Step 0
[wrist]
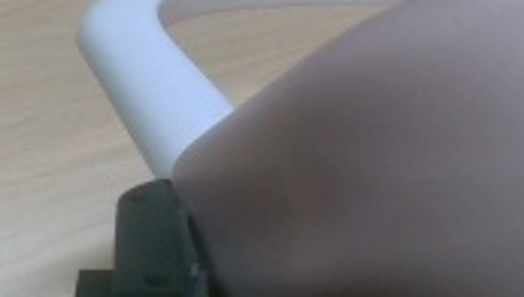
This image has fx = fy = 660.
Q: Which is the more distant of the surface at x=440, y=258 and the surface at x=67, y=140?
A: Between the surface at x=67, y=140 and the surface at x=440, y=258, the one that lies farther from the camera is the surface at x=67, y=140.
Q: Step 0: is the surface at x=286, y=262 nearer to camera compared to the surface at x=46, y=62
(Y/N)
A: Y
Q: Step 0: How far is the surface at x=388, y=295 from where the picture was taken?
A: The depth at the surface at x=388, y=295 is 2.7 in.
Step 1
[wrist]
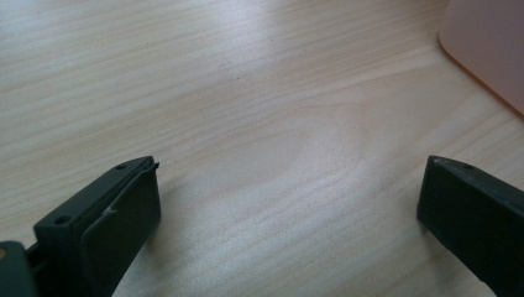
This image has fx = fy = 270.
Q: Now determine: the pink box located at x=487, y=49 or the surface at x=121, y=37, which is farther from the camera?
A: Comparing how far the pink box located at x=487, y=49 and the surface at x=121, y=37 are from the camera, the farther is the surface at x=121, y=37.
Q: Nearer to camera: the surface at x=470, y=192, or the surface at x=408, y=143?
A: Between the surface at x=470, y=192 and the surface at x=408, y=143, the one more in the foreground is the surface at x=470, y=192.
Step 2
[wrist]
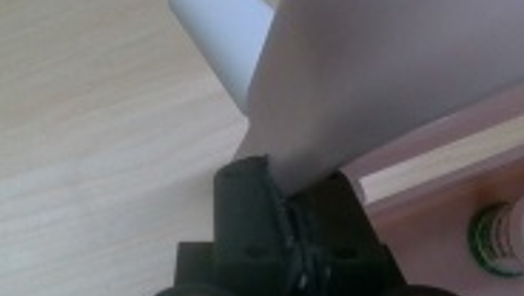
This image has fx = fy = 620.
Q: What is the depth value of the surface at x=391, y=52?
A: The surface at x=391, y=52 appears at a camera distance of 3.0 in.
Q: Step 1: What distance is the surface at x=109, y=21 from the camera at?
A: Relative to the camera, the surface at x=109, y=21 sits at a depth of 5.6 in.
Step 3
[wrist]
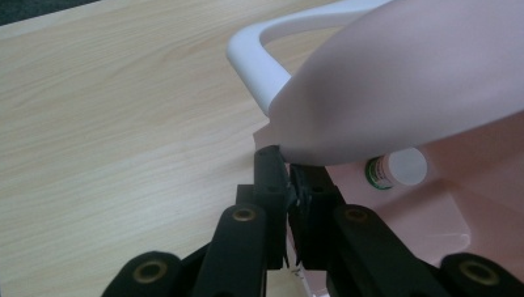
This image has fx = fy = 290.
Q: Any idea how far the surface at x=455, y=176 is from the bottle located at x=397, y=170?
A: Straight-line distance, the surface at x=455, y=176 to the bottle located at x=397, y=170: 3.7 in.
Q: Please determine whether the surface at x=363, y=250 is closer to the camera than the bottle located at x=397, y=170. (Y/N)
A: Y
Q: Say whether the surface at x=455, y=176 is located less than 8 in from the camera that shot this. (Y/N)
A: N
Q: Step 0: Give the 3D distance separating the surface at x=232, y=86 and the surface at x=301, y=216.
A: The real-world distance between the surface at x=232, y=86 and the surface at x=301, y=216 is approximately 11.8 in.
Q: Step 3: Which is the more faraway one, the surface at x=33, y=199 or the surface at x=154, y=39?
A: Of the surface at x=33, y=199 and the surface at x=154, y=39, the camera is farther from the surface at x=154, y=39.
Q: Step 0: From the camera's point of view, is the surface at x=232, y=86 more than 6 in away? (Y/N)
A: Y
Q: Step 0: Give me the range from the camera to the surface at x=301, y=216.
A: The depth of the surface at x=301, y=216 is 2.9 in.
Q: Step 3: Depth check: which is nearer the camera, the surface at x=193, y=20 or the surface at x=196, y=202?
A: Between the surface at x=193, y=20 and the surface at x=196, y=202, the one that comes first in depth is the surface at x=196, y=202.
